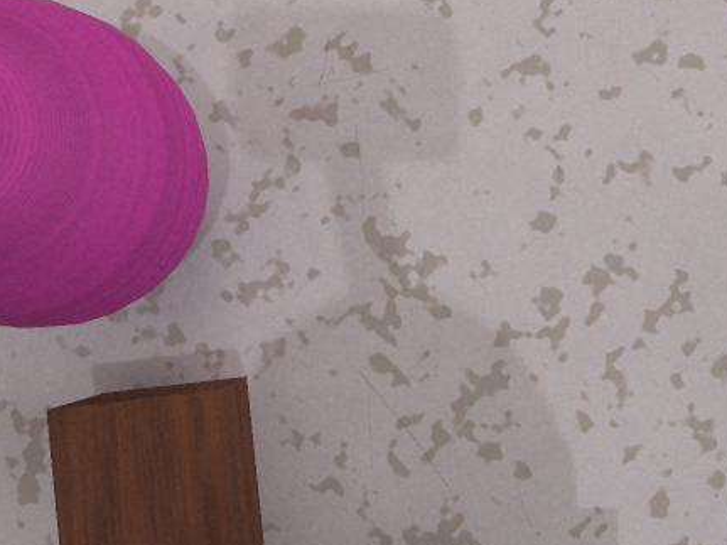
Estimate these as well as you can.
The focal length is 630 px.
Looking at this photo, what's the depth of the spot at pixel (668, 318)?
16.4 cm
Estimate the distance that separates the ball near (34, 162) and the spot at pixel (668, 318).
14.9 cm
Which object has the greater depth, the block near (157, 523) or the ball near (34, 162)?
the block
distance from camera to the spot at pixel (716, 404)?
16.2 cm
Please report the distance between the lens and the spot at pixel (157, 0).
17.7 cm
